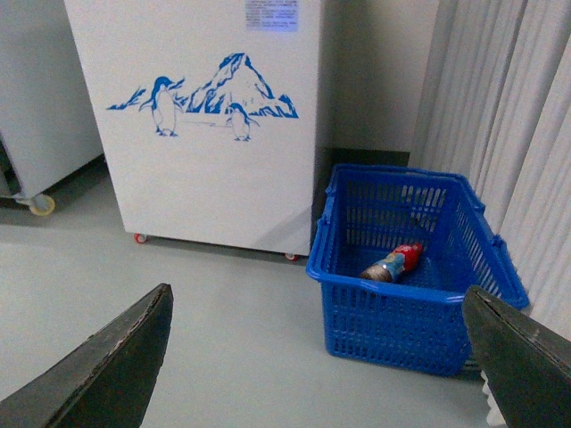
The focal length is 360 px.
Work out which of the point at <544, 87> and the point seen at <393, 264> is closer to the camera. The point at <544, 87>.
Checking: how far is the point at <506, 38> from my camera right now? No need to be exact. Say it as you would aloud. Six hundred ten millimetres.
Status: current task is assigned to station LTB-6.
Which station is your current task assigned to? Station LTB-6.
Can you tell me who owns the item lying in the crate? No, I can't tell who owns it from the photo.
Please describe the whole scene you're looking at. A blue crate sits on a plain grey floor, with a single red and pale item inside it. Behind it to the left stands a big white panel on small wheels, decorated with a blue drawing of mountains and penguins. Dark gripper fingers show at the lower left and right edges.
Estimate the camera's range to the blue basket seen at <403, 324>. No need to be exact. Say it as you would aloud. Six hundred three millimetres.
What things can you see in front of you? I can see a blue plastic crate with a red and pale item in it, a large white panel with a blue mountain and penguin drawing, small wheels under the panel, a grey cabinet-like object at the left, and a grey floor.
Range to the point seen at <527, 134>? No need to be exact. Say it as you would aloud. Five hundred thirty-nine millimetres.
